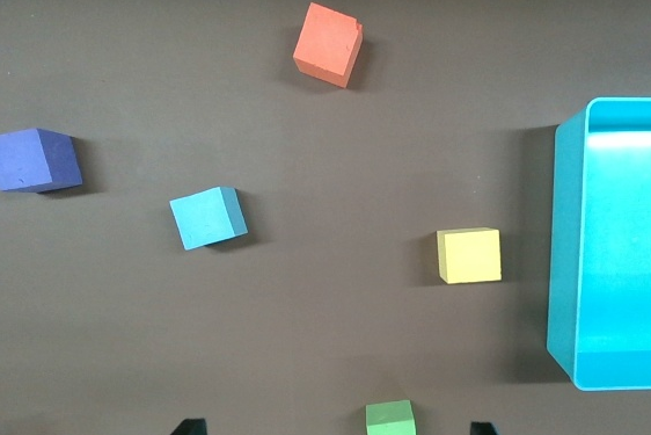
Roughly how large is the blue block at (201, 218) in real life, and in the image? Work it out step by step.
Actual size ~ 7.5 cm
Endpoints: (178, 226), (240, 207)
Apparent size = sqrt((240 - 178)**2 + (226 - 207)**2) = 65 px
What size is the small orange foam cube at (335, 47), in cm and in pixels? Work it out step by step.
Actual size ~ 6.3 cm
Endpoints: (300, 36), (355, 54)
Apparent size = sqrt((355 - 300)**2 + (54 - 36)**2) = 58 px
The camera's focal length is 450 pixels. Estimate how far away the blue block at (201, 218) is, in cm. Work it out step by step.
Distance from the camera = focal length * actual size / apparent size = 450 * 7.5 / 65 = 51.9 cm
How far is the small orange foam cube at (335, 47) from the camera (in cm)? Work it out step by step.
Distance from the camera = focal length * actual size / apparent size = 450 * 6.3 / 58 = 48.9 cm
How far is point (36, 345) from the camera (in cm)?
59.1
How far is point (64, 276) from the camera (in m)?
0.579
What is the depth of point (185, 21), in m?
0.537
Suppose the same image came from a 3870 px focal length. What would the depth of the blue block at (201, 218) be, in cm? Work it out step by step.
Distance from the camera = focal length * actual size / apparent size = 3870 * 7.5 / 65 = 446.5 cm
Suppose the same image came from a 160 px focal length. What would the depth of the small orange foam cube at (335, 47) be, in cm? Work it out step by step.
Distance from the camera = focal length * actual size / apparent size = 160 * 6.3 / 58 = 17.4 cm
